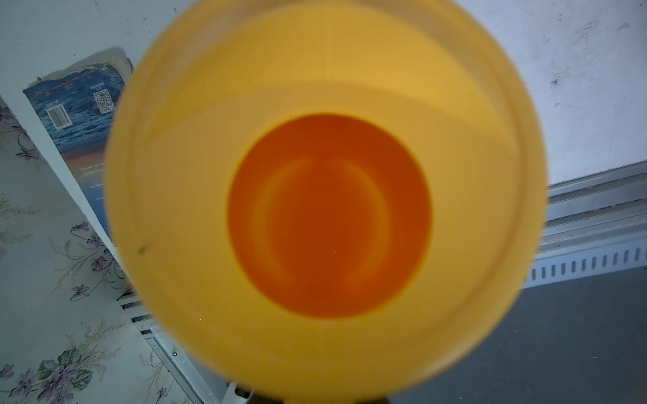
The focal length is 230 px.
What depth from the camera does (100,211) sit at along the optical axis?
32.0 cm

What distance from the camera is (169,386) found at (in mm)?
443

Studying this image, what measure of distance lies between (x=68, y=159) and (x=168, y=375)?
1.332ft

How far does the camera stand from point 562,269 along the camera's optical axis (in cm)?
29.2

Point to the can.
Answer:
[326,209]

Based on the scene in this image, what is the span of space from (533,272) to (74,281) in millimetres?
662

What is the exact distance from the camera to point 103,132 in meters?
0.270

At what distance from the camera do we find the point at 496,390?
37.5 cm

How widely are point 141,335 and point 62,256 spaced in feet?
0.598

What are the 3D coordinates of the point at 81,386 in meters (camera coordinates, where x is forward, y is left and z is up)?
(0.328, 0.345, -0.255)

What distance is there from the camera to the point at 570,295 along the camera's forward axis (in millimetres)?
303

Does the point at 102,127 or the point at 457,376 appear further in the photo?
the point at 457,376

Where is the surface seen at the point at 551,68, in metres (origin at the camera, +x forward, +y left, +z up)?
(0.221, -0.226, 0.120)

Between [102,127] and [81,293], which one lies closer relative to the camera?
[102,127]

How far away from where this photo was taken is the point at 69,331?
13.02 inches

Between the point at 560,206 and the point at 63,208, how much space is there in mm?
692

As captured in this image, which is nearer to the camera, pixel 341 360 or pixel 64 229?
pixel 341 360

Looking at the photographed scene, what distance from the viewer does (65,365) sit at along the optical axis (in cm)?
31.8
